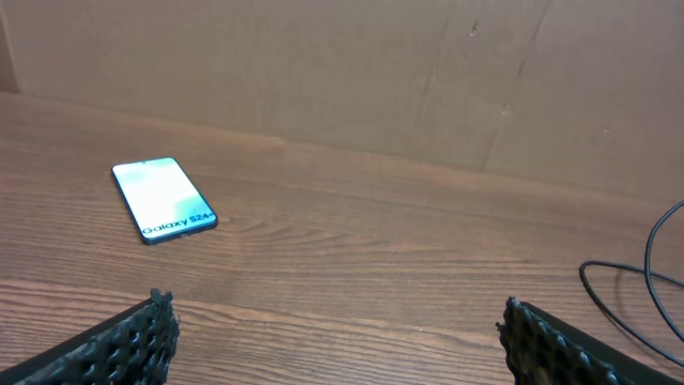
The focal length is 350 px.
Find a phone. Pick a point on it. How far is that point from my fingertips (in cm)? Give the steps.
Where the fingertips would meet: at (339, 316), depth ~ 9.5 cm
Phone: at (172, 213), depth ~ 36.9 cm
Forward = object depth - fingertip depth = 36.9 - 9.5 = 27.4 cm
Right of the fingertips ~ -18.1 cm
Down from the fingertips ~ -1.2 cm
Total distance = sqrt(forward**2 + right**2 + down**2) = sqrt(27.4**2 + (-18.1)**2 + (-1.2)**2) = 32.9 cm
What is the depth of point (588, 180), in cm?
66.2
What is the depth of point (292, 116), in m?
0.60
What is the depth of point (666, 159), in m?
0.64
